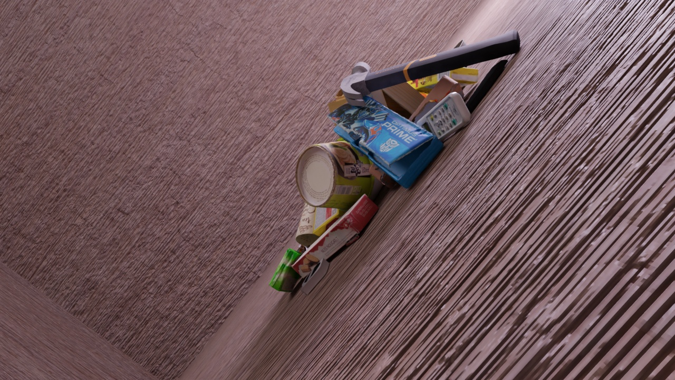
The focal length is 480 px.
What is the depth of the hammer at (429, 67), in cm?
82.3
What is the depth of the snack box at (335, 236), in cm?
94.6
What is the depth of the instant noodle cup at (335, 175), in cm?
92.8
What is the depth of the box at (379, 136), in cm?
81.0
